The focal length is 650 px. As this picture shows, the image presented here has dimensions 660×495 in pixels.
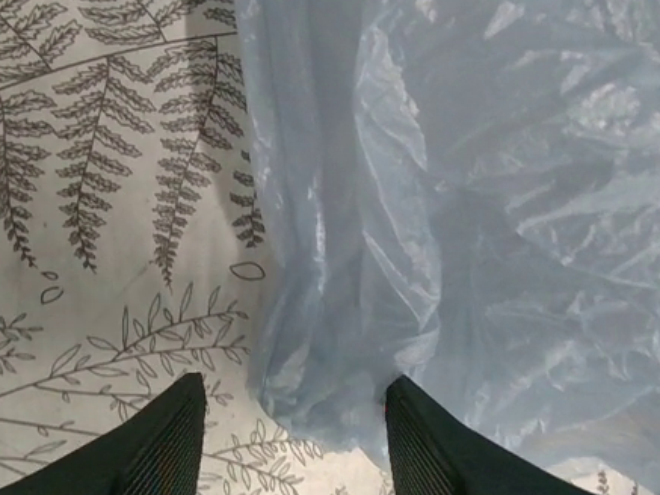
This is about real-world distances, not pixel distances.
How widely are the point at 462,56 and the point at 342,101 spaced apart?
3.6cm

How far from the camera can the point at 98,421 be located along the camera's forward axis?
0.150m

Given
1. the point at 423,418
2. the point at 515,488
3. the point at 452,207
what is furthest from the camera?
the point at 452,207

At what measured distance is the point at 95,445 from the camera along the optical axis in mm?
97

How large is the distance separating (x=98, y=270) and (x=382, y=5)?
92 mm

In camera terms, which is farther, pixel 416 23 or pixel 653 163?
pixel 653 163

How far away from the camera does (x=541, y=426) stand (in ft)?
0.681

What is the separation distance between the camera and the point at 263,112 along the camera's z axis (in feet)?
0.505

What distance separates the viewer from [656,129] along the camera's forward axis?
198mm

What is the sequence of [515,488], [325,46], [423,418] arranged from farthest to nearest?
[325,46] → [423,418] → [515,488]

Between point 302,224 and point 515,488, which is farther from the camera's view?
point 302,224

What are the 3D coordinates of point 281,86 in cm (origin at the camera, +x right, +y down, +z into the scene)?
(-1.1, -3.7, 15.5)

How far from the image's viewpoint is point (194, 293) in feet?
0.510

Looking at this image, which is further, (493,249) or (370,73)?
(493,249)

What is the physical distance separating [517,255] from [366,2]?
83 mm

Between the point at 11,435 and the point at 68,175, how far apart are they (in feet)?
0.197

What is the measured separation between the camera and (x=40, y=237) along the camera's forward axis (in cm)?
13.7

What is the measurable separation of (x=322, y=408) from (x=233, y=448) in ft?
0.086

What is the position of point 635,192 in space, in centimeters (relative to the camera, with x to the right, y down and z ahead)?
(9.2, -1.6, 20.0)

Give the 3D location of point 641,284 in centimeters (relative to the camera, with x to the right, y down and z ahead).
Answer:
(9.9, 1.2, 20.9)

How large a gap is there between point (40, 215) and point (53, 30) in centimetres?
3.7

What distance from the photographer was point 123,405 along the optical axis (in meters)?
0.152

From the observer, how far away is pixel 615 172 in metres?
0.196
